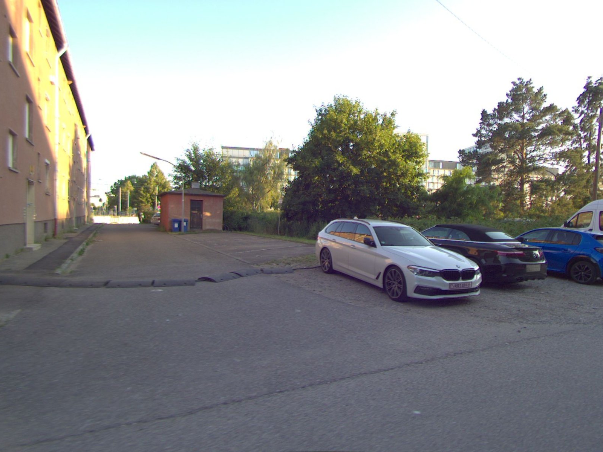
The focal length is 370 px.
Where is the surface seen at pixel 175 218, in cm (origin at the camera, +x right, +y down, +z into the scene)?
(-947, -54, 2889)

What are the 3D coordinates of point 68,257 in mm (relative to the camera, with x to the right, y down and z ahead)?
(-6884, 893, 11493)

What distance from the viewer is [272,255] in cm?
1189

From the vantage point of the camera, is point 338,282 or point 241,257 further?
point 241,257

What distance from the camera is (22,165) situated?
12.8 meters

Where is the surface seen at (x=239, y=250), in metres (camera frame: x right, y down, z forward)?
(-2.28, 0.88, 14.01)

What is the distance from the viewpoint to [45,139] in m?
17.3

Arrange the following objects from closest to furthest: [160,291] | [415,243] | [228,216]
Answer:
[160,291] → [415,243] → [228,216]

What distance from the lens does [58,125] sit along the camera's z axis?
2171 centimetres

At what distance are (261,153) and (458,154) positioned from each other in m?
24.1

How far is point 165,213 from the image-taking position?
29542 mm

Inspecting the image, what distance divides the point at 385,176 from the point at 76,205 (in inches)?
1039

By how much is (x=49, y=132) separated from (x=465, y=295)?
19.7 meters

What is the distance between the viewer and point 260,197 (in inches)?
2009

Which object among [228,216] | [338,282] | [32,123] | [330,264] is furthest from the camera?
[228,216]

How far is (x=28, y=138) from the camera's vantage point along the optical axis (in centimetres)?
1395

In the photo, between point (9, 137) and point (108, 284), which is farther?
point (9, 137)

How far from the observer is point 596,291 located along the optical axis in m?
8.27

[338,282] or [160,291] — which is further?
[338,282]

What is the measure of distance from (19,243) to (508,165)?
47049 mm

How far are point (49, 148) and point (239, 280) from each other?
15.4 metres

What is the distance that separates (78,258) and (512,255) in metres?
12.3

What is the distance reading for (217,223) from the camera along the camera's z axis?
1218 inches
